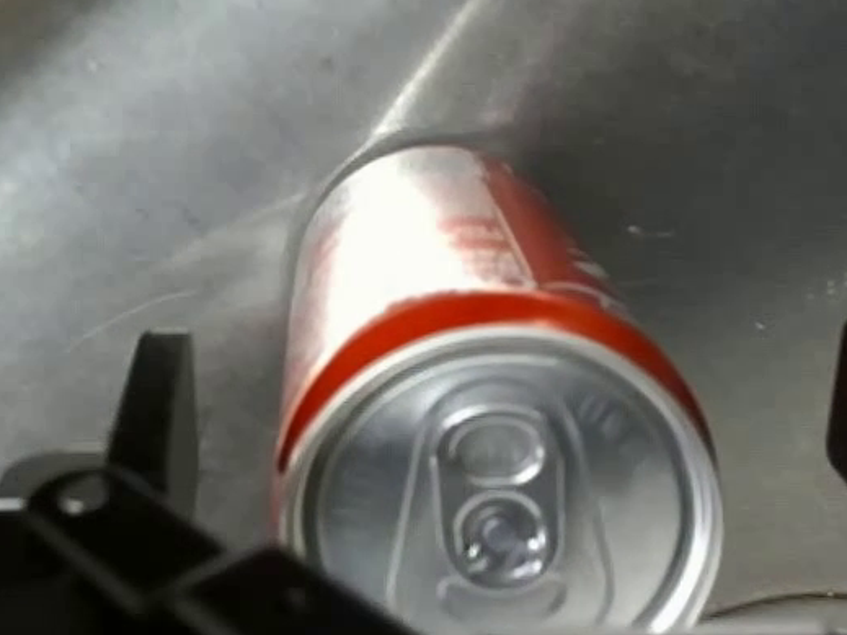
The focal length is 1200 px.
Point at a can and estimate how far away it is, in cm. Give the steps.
Pixel: (500, 395)
Edges: (283, 401), (682, 379)
Apparent size = √((682 − 283)² + (401 − 379)²) = 400 px
Actual size ≈ 4.9 cm
Distance from the camera = focal length × actual size / apparent size = 1200 × 4.9 / 400 = 14.7 cm
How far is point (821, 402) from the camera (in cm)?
24.2
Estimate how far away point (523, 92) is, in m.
0.227
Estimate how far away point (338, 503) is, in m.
0.147
